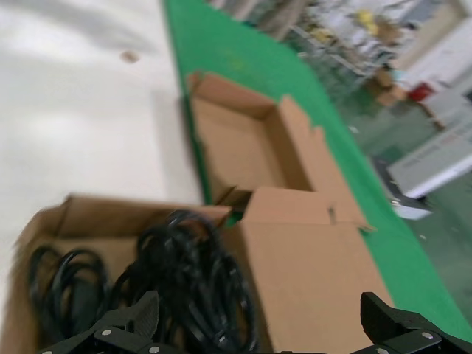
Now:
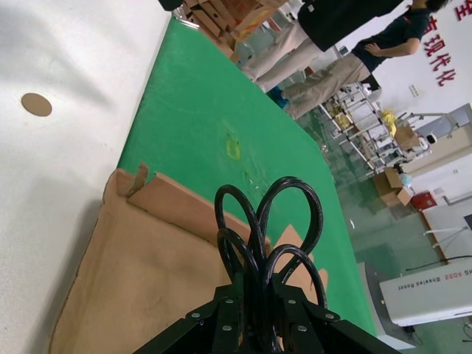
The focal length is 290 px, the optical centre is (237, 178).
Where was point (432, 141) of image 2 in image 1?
[416, 28]
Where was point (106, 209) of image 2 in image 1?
[192, 92]
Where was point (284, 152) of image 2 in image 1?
[271, 61]
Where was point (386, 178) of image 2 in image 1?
[375, 79]
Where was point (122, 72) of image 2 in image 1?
[155, 31]
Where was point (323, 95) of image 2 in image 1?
[292, 16]
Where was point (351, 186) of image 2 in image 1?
[346, 98]
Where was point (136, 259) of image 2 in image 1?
[211, 120]
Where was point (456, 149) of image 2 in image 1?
[440, 28]
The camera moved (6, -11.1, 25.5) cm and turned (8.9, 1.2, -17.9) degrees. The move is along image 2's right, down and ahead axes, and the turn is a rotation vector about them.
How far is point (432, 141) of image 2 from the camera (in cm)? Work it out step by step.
Match in image 1: (416, 28)
Lens distortion: small
Without the rotation = (416, 28) rotated by (-8.9, -1.2, 17.9) degrees = (427, 138)
Shift in x = 427 - 432 = -5 px, too small to triangulate
Depth by eye ≈ 479.1 cm
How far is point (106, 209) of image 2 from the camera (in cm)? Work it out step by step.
Match in image 1: (192, 92)
Lens distortion: small
Without the rotation = (192, 92) rotated by (-8.9, -1.2, 17.9) degrees = (208, 128)
Shift in x = 208 - 106 = 102 px
Pixels from centre = 208 - 237 = -29 px
Depth = (focal length × move right - pixels from centre × move ahead) / shift = (290 × 6 - (-29) × 25.5) / 102 = (1740 - (-739.5)) / 102 = 2479.5 / 102 = 24.3 cm
